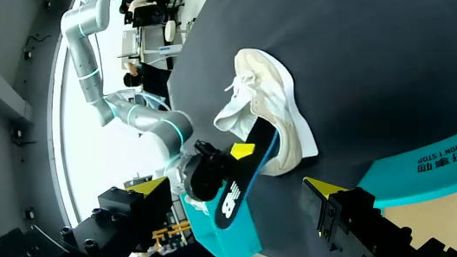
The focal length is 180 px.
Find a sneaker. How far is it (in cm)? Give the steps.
Pixel: (261, 86)
Edge pixels: (234, 80), (308, 156)
Size in pixels = √((308 − 234)² + (156 − 80)²) = 106 px
Actual size ≈ 20.5 cm
Depth = focal length × actual size ÷ size in pixels = 180 × 20.5 ÷ 106 = 34.8 cm
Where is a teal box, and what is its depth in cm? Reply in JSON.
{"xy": [236, 243], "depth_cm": 48.4}
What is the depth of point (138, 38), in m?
3.155
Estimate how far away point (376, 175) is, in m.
0.175
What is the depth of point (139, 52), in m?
3.030
